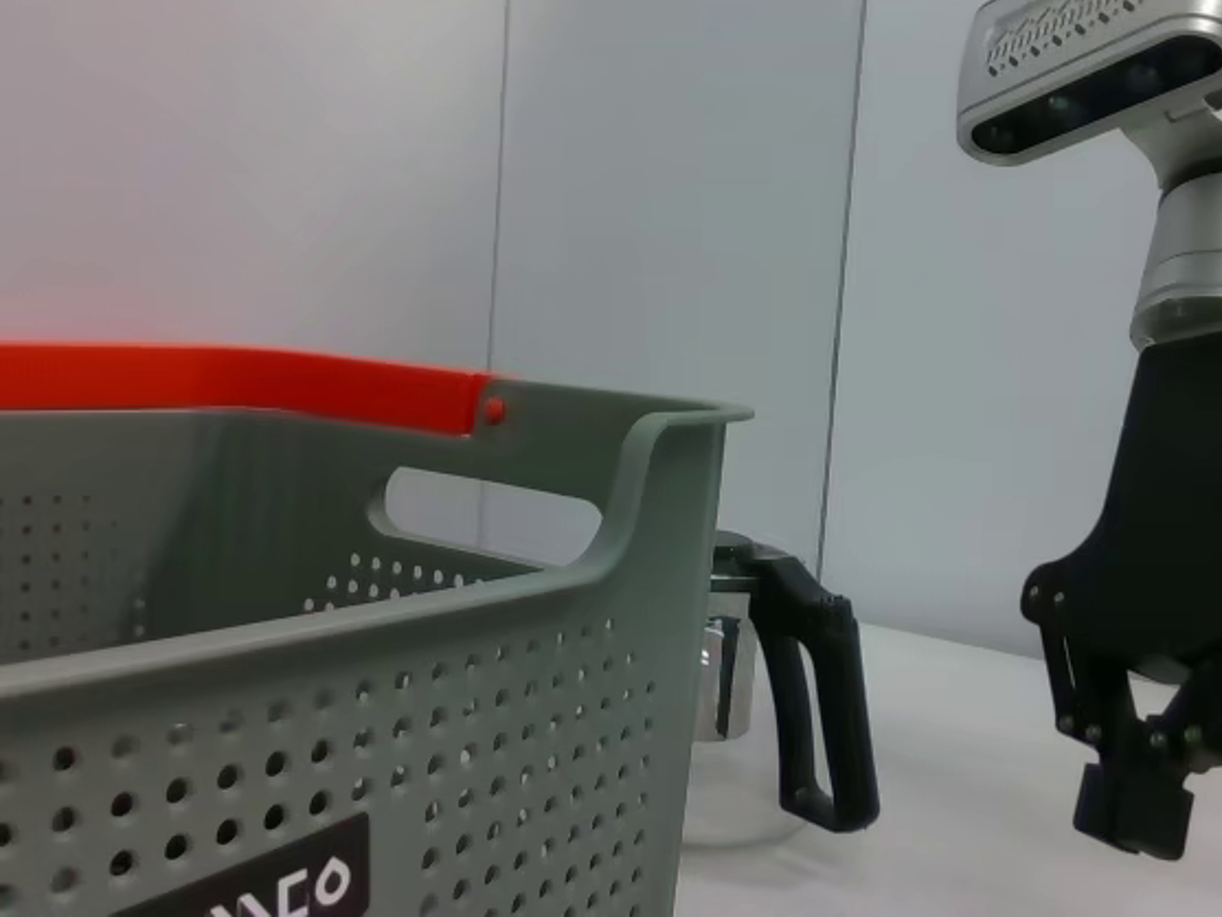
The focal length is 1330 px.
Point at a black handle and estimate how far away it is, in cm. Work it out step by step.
Location: (793, 610)
Edge pixels: (795, 559), (837, 833)
Span in the image = √((837 - 795)² + (833 - 559)²) = 277 px
Physical span ≈ 10.8 cm
Depth = focal length · physical span / span in the image = 1330 · 10.8 / 277 = 51.9 cm
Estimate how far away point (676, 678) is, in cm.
36.8
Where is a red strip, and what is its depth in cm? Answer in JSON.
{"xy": [40, 374], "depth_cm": 46.5}
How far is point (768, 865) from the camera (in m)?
0.545
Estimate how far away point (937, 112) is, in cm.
93.7
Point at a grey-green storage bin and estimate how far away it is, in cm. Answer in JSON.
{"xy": [227, 746], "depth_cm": 24.5}
